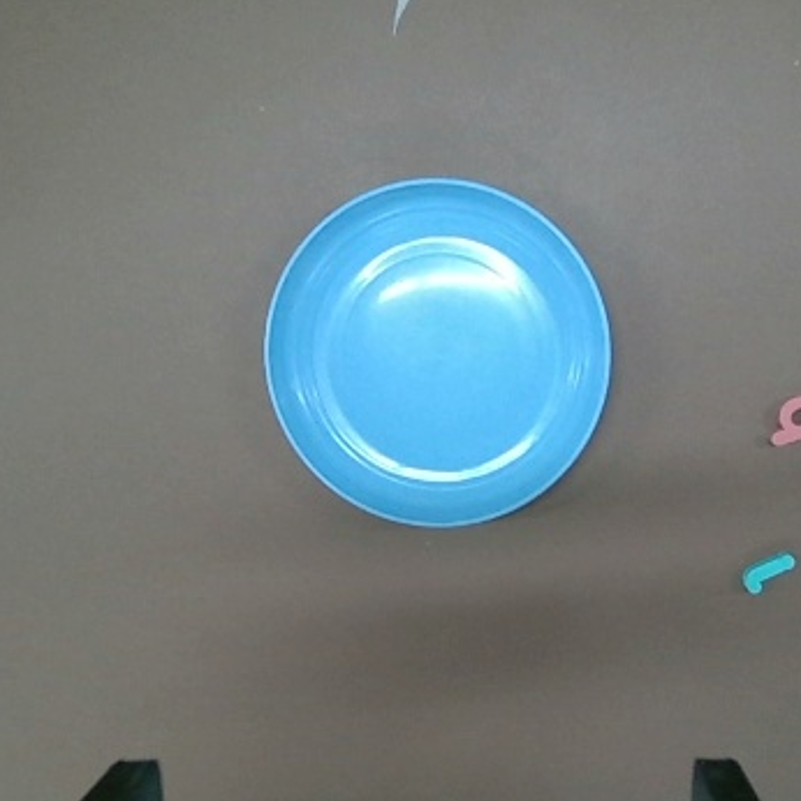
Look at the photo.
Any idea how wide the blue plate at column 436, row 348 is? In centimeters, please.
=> Roughly 20 centimeters.
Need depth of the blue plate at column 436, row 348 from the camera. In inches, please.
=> Roughly 21 inches.
